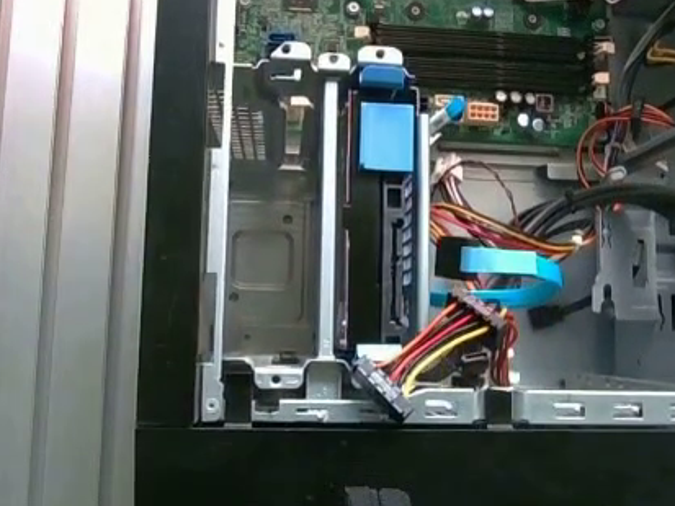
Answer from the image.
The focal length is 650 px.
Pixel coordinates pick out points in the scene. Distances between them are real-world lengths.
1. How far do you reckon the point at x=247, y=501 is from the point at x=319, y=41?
~28.1 cm
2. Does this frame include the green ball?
no
